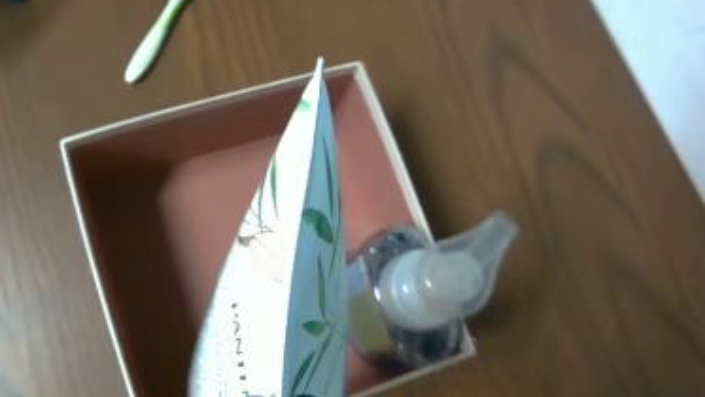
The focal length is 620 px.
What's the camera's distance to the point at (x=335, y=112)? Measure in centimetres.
Around 43.5cm.
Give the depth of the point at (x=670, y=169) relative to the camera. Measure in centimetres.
Around 53.6cm.
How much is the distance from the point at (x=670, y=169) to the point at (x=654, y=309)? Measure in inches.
Around 4.6in.
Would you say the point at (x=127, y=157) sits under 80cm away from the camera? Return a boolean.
True
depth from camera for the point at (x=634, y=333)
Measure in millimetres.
Around 489mm.
